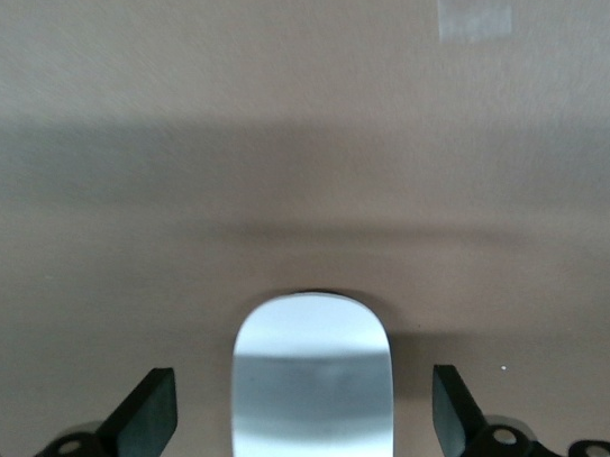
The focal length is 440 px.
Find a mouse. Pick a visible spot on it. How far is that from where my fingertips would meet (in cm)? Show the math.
Where the fingertips would meet: pixel (306, 374), depth ≈ 16.4 cm
Mouse: pixel (311, 396), depth ≈ 15.8 cm
Forward = object depth - fingertip depth = 15.8 - 16.4 = -0.6 cm
Right of the fingertips ≈ 0.2 cm
Down from the fingertips ≈ 0.6 cm
Distance = √(forward² + right² + down²) = √((-0.6)² + 0.2² + 0.6²) = 0.9 cm
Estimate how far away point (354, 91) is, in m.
0.15
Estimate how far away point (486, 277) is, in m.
0.16
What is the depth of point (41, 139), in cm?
15.6
